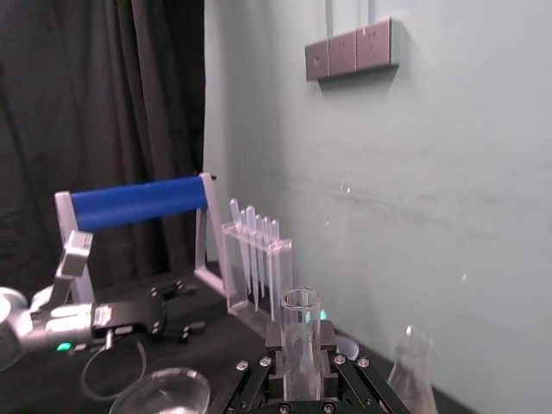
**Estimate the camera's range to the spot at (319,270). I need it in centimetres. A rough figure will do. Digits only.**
108

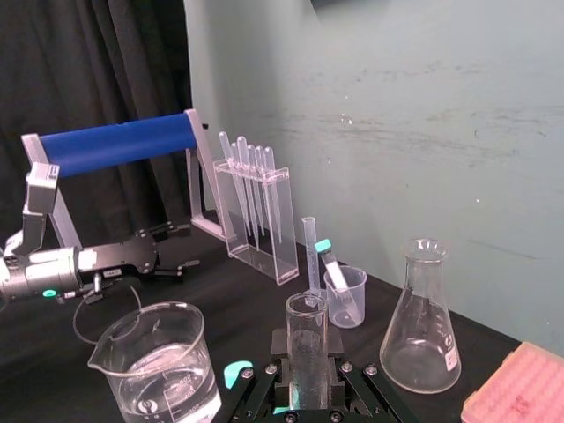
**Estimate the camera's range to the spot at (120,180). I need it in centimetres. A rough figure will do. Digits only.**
113

